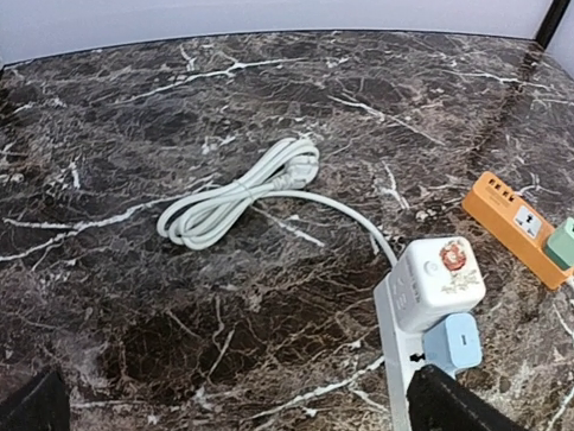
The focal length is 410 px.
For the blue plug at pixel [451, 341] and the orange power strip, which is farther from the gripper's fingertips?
the orange power strip
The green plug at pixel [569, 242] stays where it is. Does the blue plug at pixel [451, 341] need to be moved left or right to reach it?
right
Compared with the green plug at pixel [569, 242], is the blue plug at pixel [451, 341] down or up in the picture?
down
